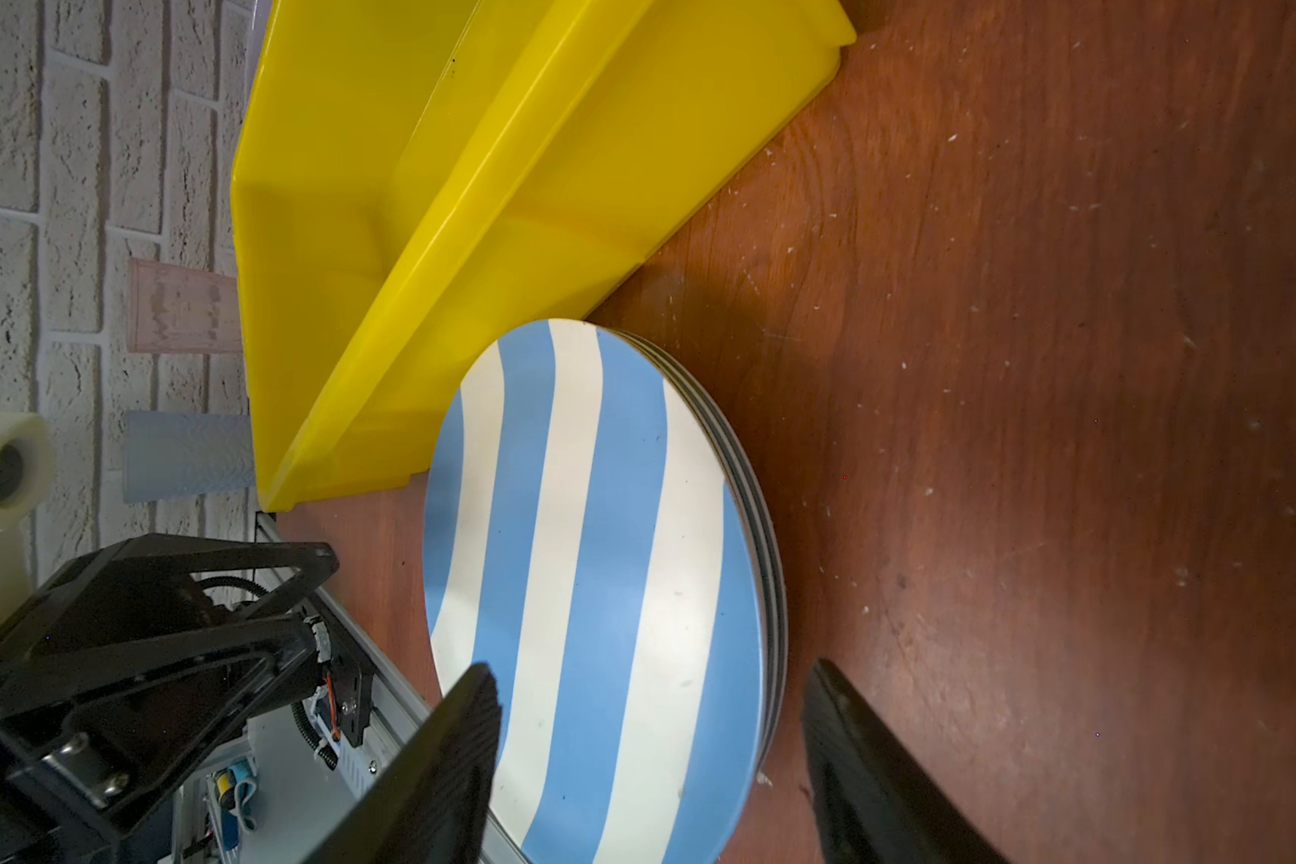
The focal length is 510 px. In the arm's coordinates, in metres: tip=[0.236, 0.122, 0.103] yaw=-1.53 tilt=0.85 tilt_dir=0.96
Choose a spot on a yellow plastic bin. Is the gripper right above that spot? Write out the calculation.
Yellow plastic bin: pixel (503, 194)
Spot straight below the gripper: (843, 561)
Offset right in the image: about -0.065 m
Offset up in the image: about 0.107 m
Image right, in the arm's axes = (cos(yaw), sin(yaw)) = (cos(-1.53), sin(-1.53)) = (0.041, -0.999)
Image up, in the arm's axes = (-sin(yaw), cos(yaw)) = (0.999, 0.041)
Move = offset right * image right + offset up * image up = -0.065 * (0.041, -0.999) + 0.107 * (0.999, 0.041) = (0.104, 0.069) m
Goal = tip + move = (0.236, 0.122) + (0.104, 0.069) = (0.340, 0.191) m
Distance to move = sqrt(0.104^2 + 0.069^2) = 0.125 m
Lined up (within 0.02 m)? 0.125 >= 0.02, so no
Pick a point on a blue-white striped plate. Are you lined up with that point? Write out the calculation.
Blue-white striped plate: pixel (595, 586)
Spot straight below the gripper: (843, 561)
Offset right in the image: about -0.080 m
Offset up in the image: about -0.015 m
Image right, in the arm's axes = (cos(yaw), sin(yaw)) = (cos(-1.53), sin(-1.53)) = (0.041, -0.999)
Image up, in the arm's axes = (-sin(yaw), cos(yaw)) = (0.999, 0.041)
Move = offset right * image right + offset up * image up = -0.080 * (0.041, -0.999) + (-0.015) * (0.999, 0.041) = (-0.018, 0.079) m
Goal = tip + move = (0.236, 0.122) + (-0.018, 0.079) = (0.218, 0.201) m
Distance to move = sqrt((-0.018)^2 + 0.079^2) = 0.081 m
Lined up (within 0.02 m)? 0.081 >= 0.02, so no
